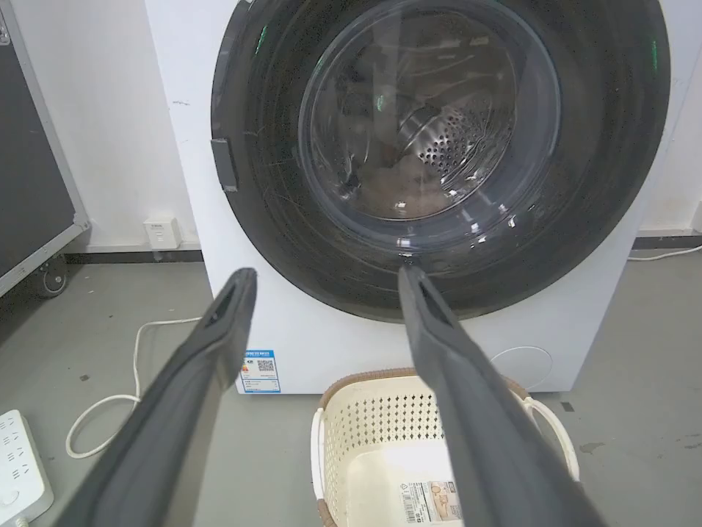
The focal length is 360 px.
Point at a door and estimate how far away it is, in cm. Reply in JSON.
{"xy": [275, 221], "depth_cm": 46.4}
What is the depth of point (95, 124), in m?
0.989
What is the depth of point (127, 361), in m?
0.812
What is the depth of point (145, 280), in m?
1.116
